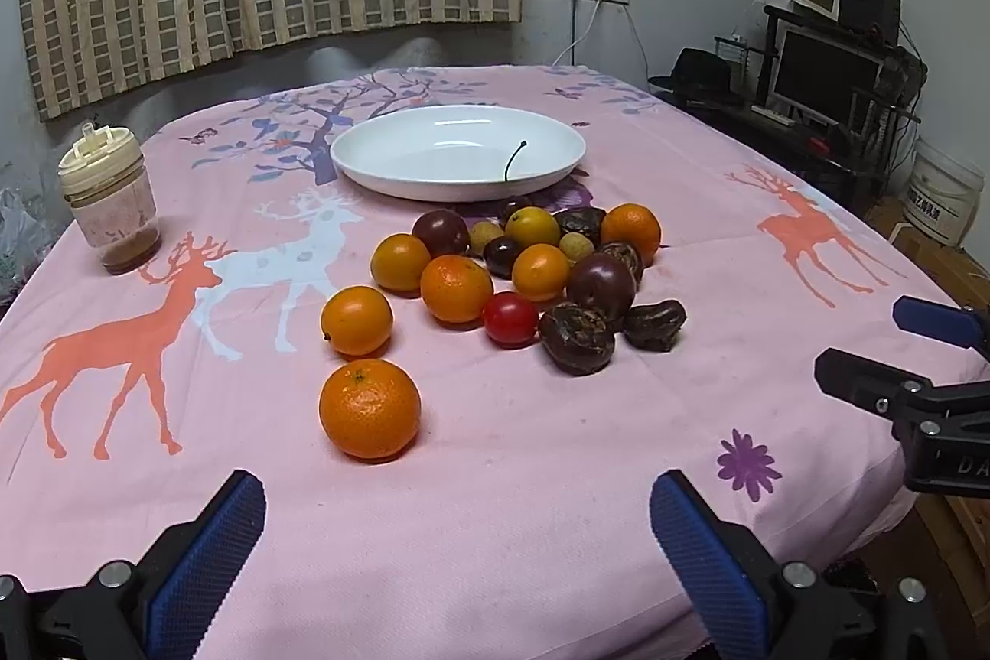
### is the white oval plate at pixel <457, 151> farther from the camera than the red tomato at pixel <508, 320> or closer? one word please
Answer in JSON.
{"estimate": "farther"}

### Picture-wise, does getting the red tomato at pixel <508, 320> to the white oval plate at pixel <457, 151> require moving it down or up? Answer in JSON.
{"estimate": "up"}

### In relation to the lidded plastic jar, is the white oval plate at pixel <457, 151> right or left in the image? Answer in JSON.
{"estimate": "right"}

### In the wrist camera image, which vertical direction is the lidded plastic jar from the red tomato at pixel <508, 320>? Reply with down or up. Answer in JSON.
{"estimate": "up"}

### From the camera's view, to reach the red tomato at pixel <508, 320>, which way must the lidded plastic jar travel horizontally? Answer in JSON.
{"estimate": "right"}

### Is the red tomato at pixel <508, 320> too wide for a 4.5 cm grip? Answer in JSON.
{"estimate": false}

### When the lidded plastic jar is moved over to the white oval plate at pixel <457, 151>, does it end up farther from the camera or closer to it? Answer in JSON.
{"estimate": "farther"}

